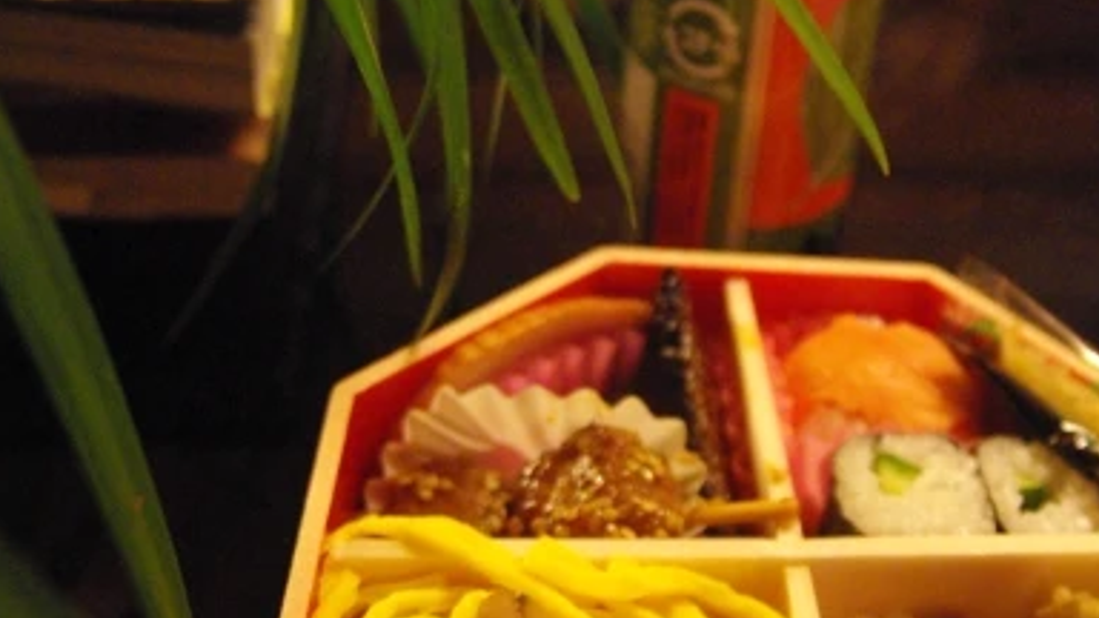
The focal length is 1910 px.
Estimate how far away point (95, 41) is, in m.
0.338
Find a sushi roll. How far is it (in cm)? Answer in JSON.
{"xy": [908, 487], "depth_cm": 33.0}
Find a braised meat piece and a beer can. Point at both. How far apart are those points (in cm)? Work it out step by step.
Braised meat piece: at (599, 490), depth ≈ 31.4 cm
Beer can: at (739, 50), depth ≈ 35.0 cm
Offset across the image ≈ 8.2 cm
Depth offset = 35.0 - 31.4 = 3.6 cm
Distance = √(offset across the image² + depth offset²) = √(8.2² + 3.6²) = 9.0 cm
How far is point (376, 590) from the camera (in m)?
0.299
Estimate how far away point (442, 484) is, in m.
0.316
